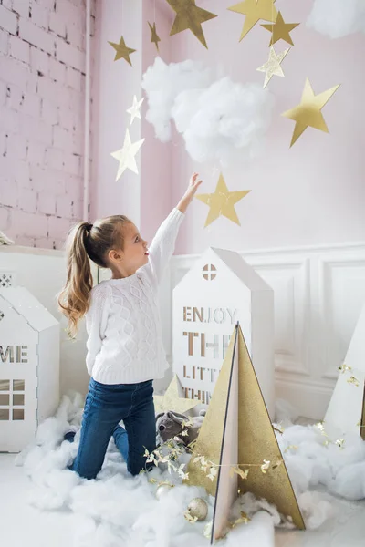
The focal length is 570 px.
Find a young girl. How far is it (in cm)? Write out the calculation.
Position in the image: (119, 332)
Opposite edges: (94, 477), (124, 217)
Size in the image = √((124 − 94)² + (477 − 217)²) = 262 px
Real size ≈ 84.4 cm
Depth = focal length × real size / size in the image = 570 × 84.4 / 262 = 183.6 cm
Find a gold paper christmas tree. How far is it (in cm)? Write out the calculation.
Position in the image: (241, 443)
Opposite edges: (223, 534), (237, 325)
Size in the image = √((237 − 223)² + (534 − 325)²) = 209 px
Real size ≈ 58.8 cm
Depth = focal length × real size / size in the image = 570 × 58.8 / 209 = 160.4 cm
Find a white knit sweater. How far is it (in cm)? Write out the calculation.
Position in the image: (131, 318)
Opposite edges: (109, 382), (173, 209)
Size in the image = √((173 − 109)² + (382 − 209)²) = 184 px
Real size ≈ 59.4 cm
Depth = focal length × real size / size in the image = 570 × 59.4 / 184 = 184.0 cm
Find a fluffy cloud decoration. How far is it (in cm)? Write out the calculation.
Position in the image: (207, 111)
Opposite edges: (143, 81), (262, 137)
Size in the image = √((262 − 143)² + (137 − 81)²) = 132 px
Real size ≈ 56.3 cm
Depth = focal length × real size / size in the image = 570 × 56.3 / 132 = 243.1 cm
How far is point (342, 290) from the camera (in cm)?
224.4
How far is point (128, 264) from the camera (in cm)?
185.9
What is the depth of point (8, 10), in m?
2.686
